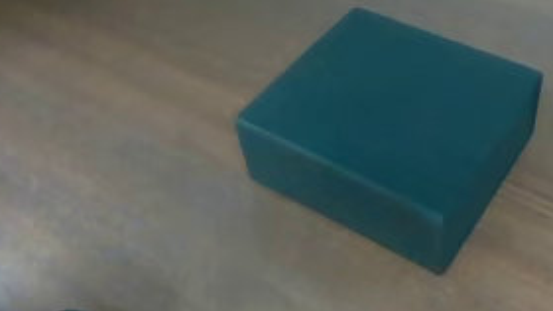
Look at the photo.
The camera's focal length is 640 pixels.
### For my depth test, please say which of pixel (x=483, y=65) and pixel (x=77, y=132) is the farther object. Answer in a sentence.
The more distant is pixel (x=77, y=132).

### Report the depth value at pixel (x=81, y=256). Tell me briefly.
Depth: 0.600 metres.

### Distance of pixel (x=77, y=132) relative to pixel (x=193, y=237)? Answer in a sentence.
It comes to 0.196 metres.

### Which of pixel (x=65, y=79) or pixel (x=215, y=172) is the shorter distance from the camera? Answer in a sentence.
Pixel (x=215, y=172) is closer.

